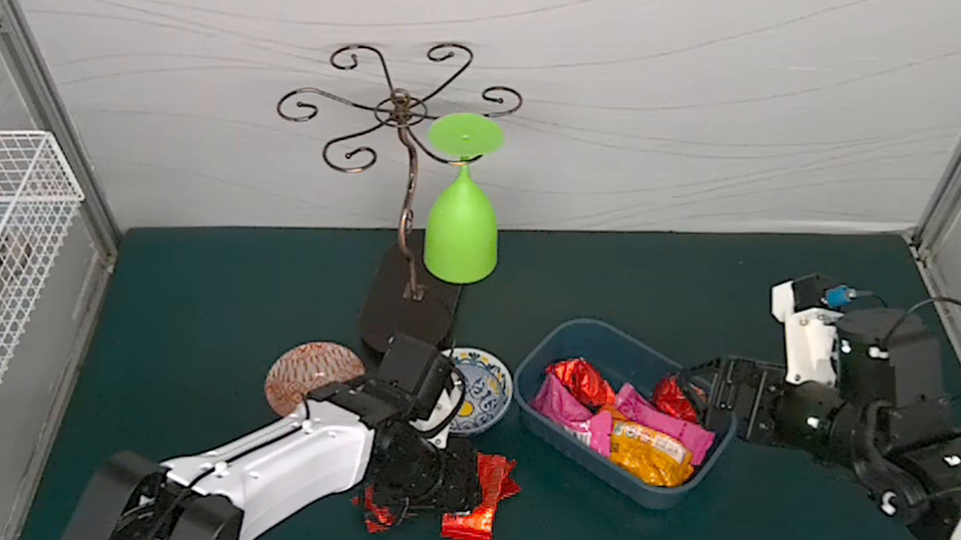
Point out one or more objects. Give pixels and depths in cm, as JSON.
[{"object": "green plastic goblet", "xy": [461, 227], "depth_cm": 91.9}, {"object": "dark cup stand with rod", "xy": [410, 310], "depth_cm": 114.0}]
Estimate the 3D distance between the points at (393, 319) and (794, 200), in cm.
59.1
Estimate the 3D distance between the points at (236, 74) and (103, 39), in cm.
15.3
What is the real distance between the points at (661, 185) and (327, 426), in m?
0.712
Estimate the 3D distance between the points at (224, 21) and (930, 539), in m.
0.900
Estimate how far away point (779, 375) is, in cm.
70.7
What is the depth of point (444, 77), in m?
0.956
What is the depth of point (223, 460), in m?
0.556
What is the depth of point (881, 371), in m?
0.604
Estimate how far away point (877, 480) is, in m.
0.590
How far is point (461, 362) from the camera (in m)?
1.052
